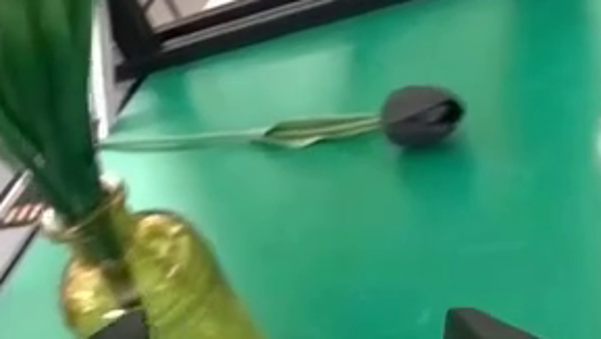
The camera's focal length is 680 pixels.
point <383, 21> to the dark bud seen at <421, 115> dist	0.18 m
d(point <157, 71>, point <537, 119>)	0.38 m
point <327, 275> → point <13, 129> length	0.20 m
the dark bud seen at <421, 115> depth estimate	0.39 m
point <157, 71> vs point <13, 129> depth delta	0.46 m
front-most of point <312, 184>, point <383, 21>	Point <312, 184>
